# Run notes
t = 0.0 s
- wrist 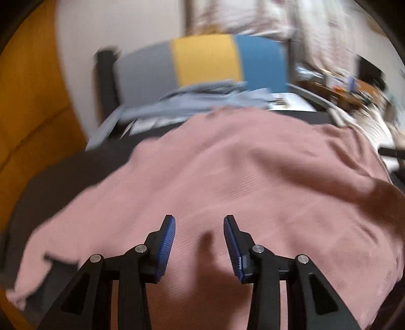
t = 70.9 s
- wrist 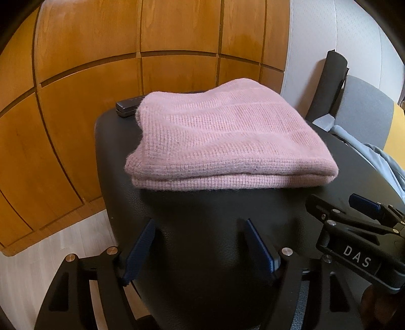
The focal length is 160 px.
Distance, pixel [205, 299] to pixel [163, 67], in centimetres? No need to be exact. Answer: I'd say 72 centimetres.
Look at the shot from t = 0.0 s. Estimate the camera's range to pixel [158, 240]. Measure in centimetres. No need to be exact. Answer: Roughly 9 centimetres.
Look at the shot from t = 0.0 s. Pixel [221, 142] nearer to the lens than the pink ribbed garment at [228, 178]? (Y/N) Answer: N.
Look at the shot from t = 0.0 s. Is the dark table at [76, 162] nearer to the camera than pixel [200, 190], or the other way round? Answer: pixel [200, 190]
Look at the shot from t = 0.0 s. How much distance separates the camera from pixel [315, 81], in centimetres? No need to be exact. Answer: Pixel [315, 81] sits about 90 centimetres away.
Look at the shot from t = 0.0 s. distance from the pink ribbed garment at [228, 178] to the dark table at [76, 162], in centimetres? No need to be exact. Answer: The distance is about 45 centimetres.
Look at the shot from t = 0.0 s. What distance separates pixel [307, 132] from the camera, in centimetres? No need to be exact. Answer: It's roughly 28 centimetres from the lens.
